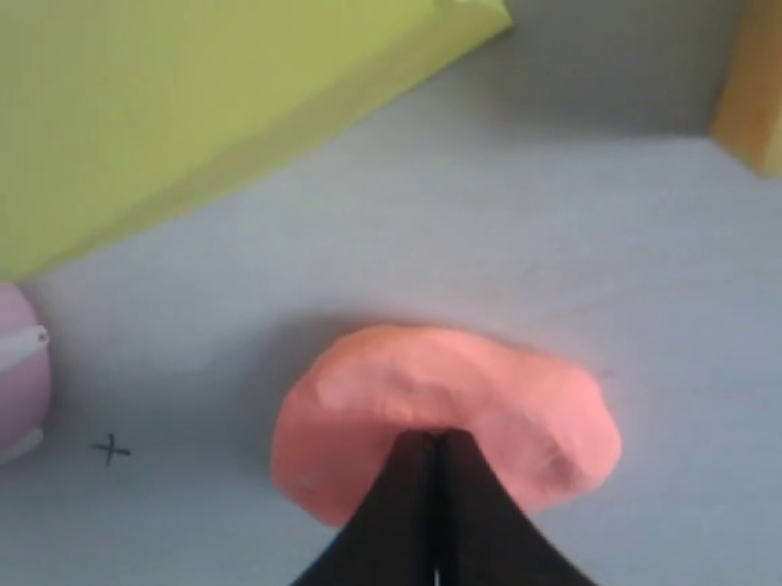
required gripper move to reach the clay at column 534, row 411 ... 2 cm to the right, 1 cm up and 0 cm forward.
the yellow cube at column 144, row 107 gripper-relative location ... 3 cm to the left, 7 cm up and 3 cm back.
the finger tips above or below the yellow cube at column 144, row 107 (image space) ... Below.
